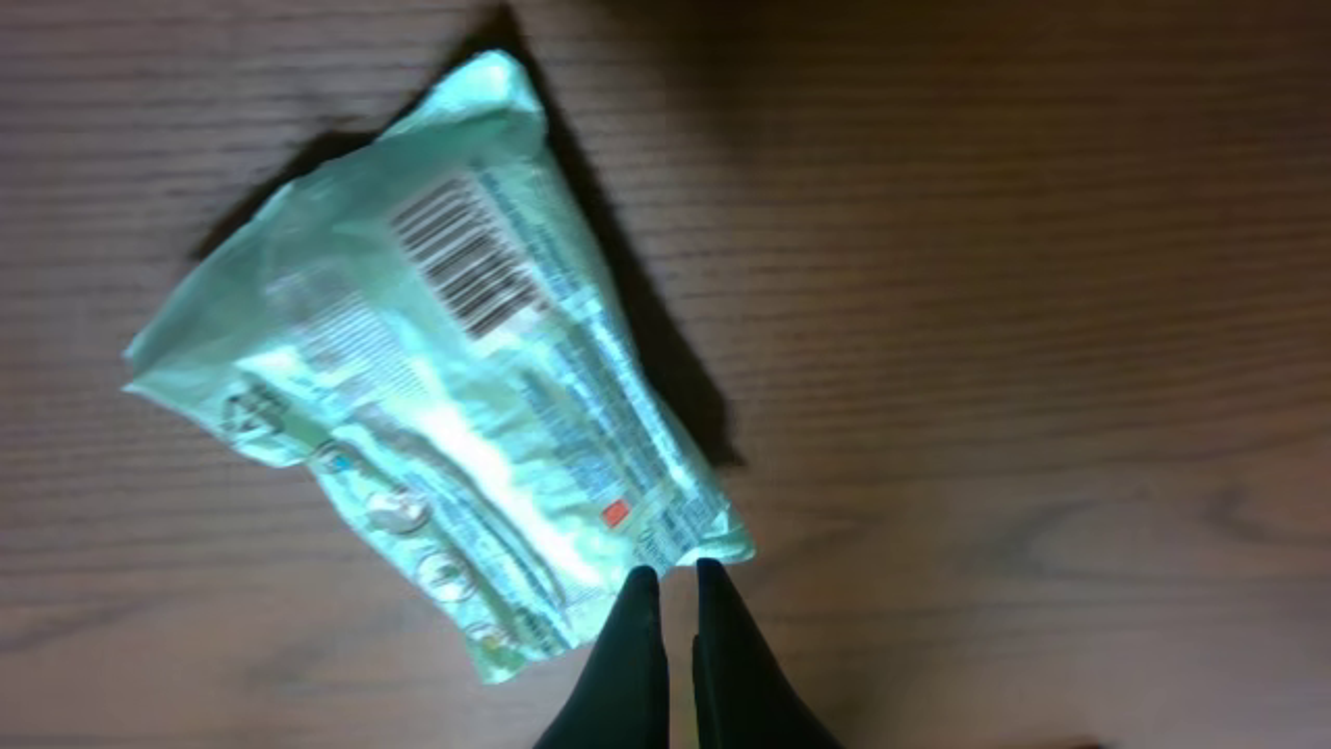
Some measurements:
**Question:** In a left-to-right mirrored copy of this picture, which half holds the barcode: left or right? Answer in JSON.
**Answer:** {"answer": "right"}

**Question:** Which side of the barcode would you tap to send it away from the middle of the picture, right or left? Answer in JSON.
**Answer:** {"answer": "right"}

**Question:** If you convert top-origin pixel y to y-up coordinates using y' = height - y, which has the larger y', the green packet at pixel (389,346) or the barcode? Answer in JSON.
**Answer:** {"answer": "the barcode"}

